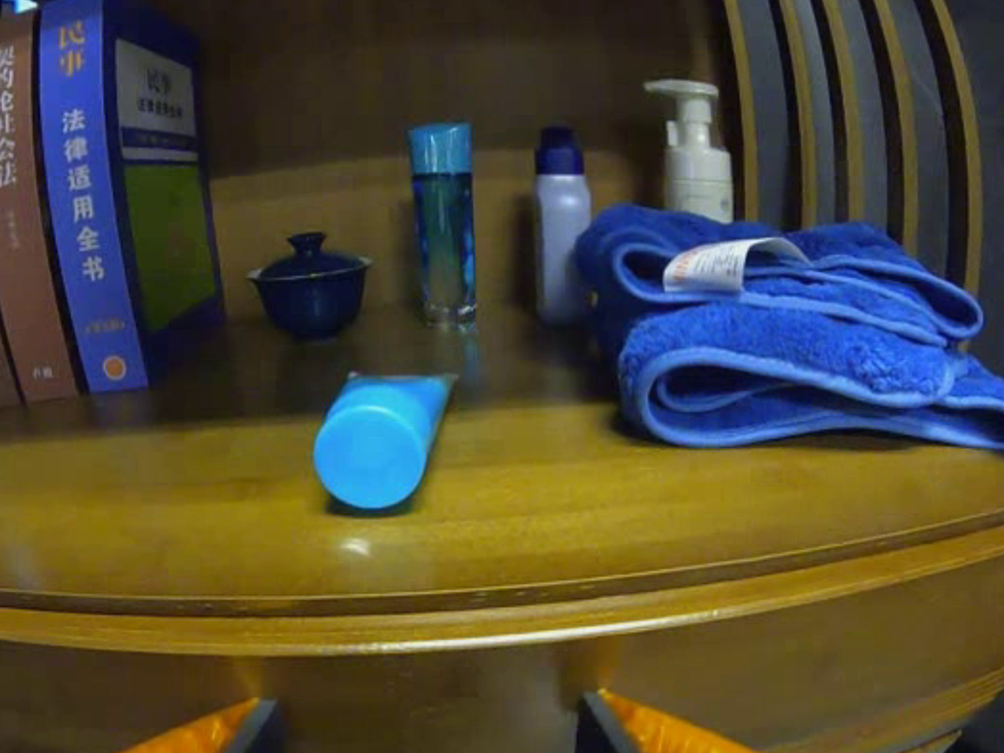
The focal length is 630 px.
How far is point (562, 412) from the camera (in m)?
0.220
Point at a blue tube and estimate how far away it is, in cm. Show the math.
Location: (384, 414)
Endpoints: (327, 415), (427, 448)
Size in pixels = √((427 − 327)² + (448 − 415)²) = 105 px
Real size ≈ 2.7 cm
Depth = focal length × real size / size in pixels = 630 × 2.7 / 105 = 16.2 cm
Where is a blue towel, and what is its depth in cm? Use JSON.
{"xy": [792, 357], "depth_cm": 16.9}
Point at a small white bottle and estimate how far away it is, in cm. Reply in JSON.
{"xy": [562, 200], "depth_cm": 31.3}
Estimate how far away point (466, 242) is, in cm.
33.4
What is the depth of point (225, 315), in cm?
44.6
